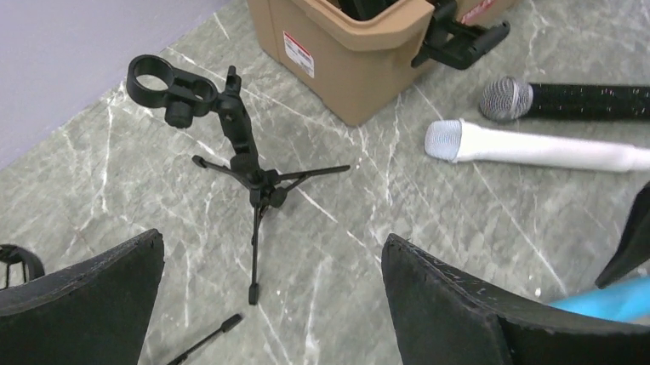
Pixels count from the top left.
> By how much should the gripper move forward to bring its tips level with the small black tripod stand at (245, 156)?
4.7 inches.
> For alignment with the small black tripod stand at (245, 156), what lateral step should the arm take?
1.1 inches left.
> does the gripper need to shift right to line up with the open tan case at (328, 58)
Yes.
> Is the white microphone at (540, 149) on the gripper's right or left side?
Right.
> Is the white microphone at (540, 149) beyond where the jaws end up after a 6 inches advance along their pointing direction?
Yes.
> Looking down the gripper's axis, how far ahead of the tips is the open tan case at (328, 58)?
10.9 inches.
